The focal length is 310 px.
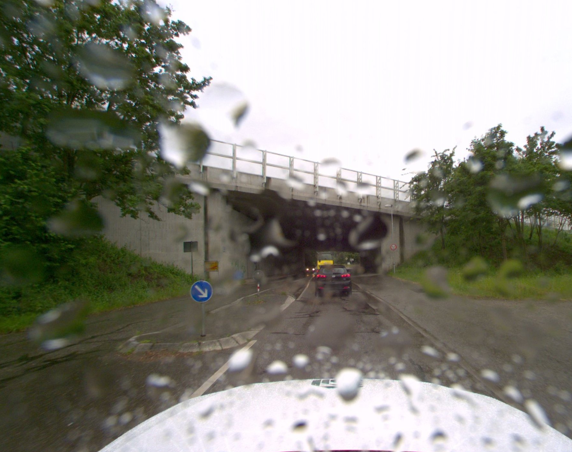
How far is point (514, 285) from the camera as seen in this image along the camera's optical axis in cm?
1112

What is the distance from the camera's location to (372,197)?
3207 cm

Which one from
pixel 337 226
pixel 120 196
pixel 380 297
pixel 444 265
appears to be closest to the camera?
pixel 380 297

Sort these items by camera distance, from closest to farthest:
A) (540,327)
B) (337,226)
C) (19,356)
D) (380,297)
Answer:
(540,327)
(19,356)
(380,297)
(337,226)

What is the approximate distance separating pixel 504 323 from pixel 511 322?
0.82ft

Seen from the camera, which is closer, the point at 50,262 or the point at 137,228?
the point at 50,262

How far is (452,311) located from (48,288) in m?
12.7

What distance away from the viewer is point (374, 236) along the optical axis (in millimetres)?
40243

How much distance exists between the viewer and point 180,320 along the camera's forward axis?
612 centimetres

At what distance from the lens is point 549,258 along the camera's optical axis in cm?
2691

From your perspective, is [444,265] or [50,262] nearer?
[50,262]

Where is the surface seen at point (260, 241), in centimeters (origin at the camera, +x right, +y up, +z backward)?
(-262, -193, -3810)

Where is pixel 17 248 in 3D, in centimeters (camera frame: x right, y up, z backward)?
(-742, -69, -1007)

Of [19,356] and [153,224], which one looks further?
[153,224]

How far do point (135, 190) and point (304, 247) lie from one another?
59.6 metres

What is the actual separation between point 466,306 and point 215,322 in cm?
743

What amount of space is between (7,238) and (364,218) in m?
29.8

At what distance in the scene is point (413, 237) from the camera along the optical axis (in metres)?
34.8

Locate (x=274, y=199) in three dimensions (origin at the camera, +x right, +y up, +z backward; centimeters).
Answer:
(-73, 225, -2936)

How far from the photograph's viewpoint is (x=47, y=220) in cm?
1102

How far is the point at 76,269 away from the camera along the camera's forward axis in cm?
1370

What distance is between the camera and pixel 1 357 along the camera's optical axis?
30.4ft

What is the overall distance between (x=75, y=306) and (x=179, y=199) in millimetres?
7194
